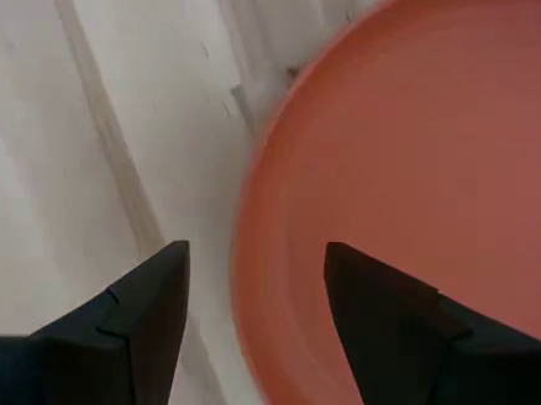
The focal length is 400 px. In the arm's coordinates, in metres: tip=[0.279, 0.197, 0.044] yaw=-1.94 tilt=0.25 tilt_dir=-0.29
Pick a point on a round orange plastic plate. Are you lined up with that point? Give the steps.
Round orange plastic plate: pixel (435, 162)
Going straight down, the gripper lands at: (253, 227)
Offset right in the image ≈ 0.065 m
Offset up in the image ≈ 0.023 m
Image right, in the arm's axes = (cos(yaw), sin(yaw)) = (cos(-1.94), sin(-1.94)) = (-0.361, -0.933)
Image up, in the arm's axes = (-sin(yaw), cos(yaw)) = (0.933, -0.361)
Move = offset right × image right + offset up × image up = 0.065 × (-0.361, -0.933) + 0.023 × (0.933, -0.361) = (-0.002, -0.069) m
New position = tip + move = (0.279, 0.197) + (-0.002, -0.069) = (0.277, 0.128) m
Distance to move = √((-0.002)² + (-0.069)²) = 0.069 m
Lined up (within 0.02 m)? 0.069 ≥ 0.02, so no
